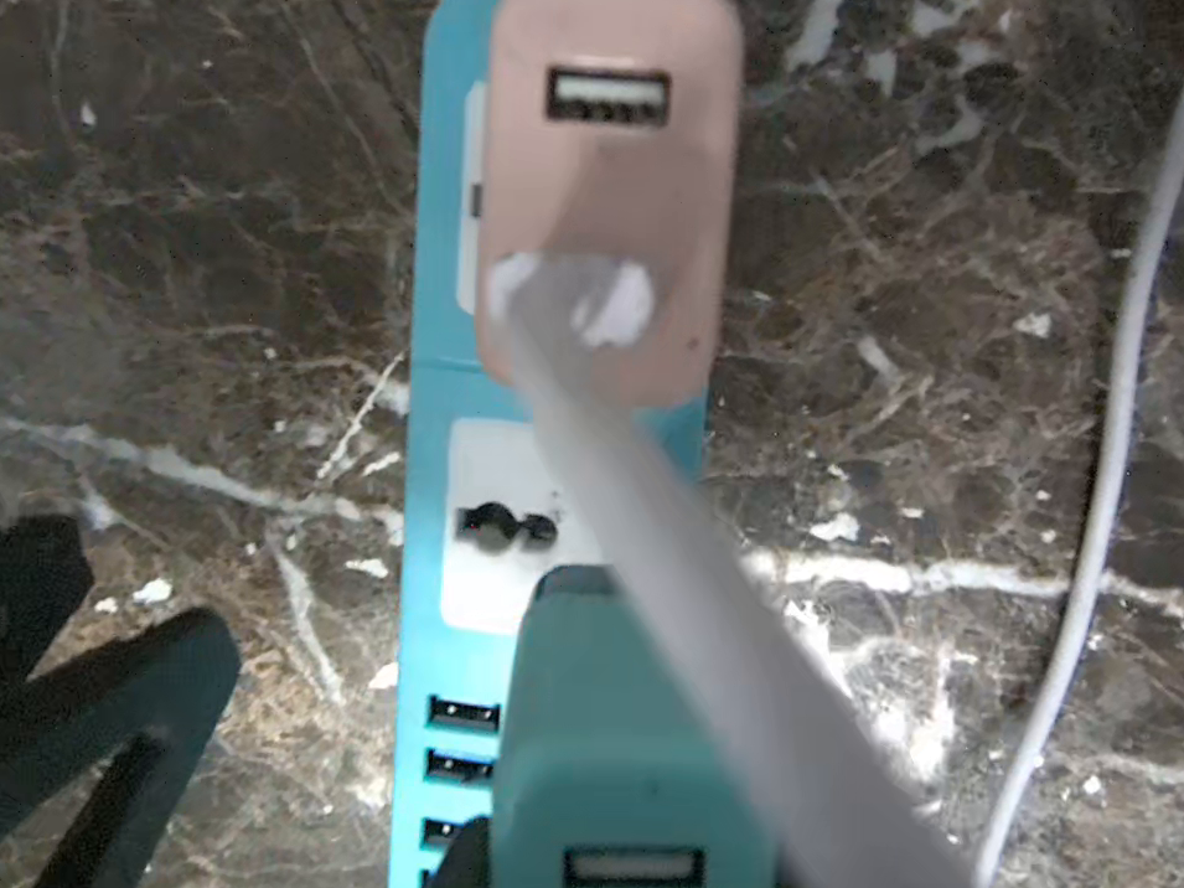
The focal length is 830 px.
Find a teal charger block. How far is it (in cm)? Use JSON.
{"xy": [627, 840], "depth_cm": 7.1}
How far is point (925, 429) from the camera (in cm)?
15.9
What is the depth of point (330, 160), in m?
0.163
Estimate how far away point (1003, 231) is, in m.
0.152
